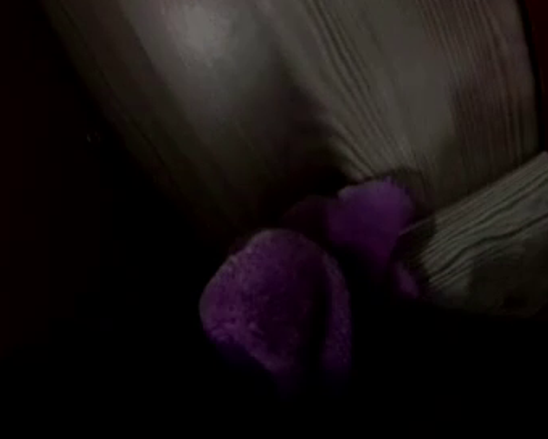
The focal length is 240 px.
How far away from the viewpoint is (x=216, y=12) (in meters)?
0.071

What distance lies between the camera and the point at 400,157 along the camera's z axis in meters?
0.106

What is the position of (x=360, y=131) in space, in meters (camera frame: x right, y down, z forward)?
(0.039, -0.038, 0.099)

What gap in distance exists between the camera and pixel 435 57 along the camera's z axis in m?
0.078

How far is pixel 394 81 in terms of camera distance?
8.5cm

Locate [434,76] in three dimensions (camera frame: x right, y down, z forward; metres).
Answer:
(0.072, -0.058, 0.083)

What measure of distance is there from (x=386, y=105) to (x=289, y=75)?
4.4cm

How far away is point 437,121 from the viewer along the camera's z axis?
95mm

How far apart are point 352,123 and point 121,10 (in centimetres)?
11.5

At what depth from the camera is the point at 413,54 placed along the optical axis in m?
0.078

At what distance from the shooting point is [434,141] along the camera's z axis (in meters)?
0.100

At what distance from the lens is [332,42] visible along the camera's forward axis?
7.6 centimetres

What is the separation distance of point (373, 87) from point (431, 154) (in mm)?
46

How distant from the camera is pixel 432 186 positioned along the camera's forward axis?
115 millimetres

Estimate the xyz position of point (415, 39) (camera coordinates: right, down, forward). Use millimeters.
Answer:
(60, -70, 74)

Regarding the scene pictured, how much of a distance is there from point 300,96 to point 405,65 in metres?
0.047
